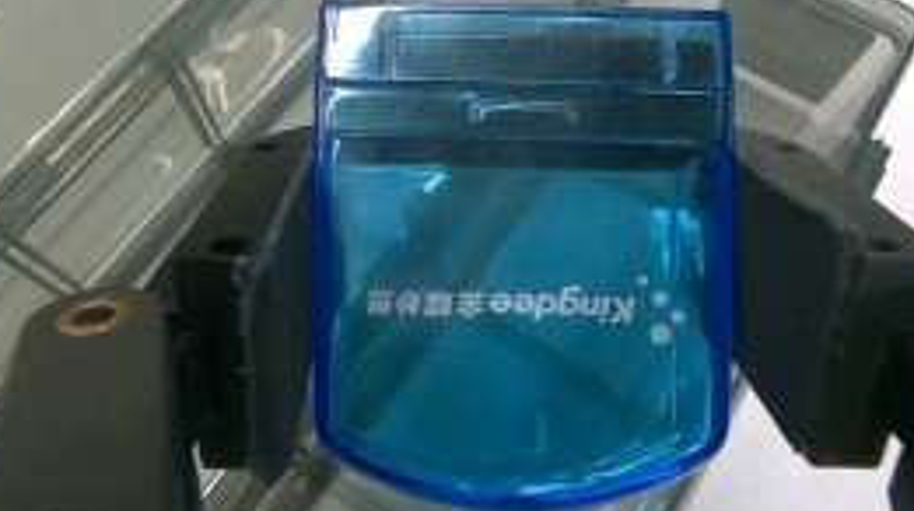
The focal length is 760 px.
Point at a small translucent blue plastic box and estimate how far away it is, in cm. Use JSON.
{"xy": [523, 253], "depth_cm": 9.6}
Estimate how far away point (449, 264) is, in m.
0.096
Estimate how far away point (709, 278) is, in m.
0.097
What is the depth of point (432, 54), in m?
0.100
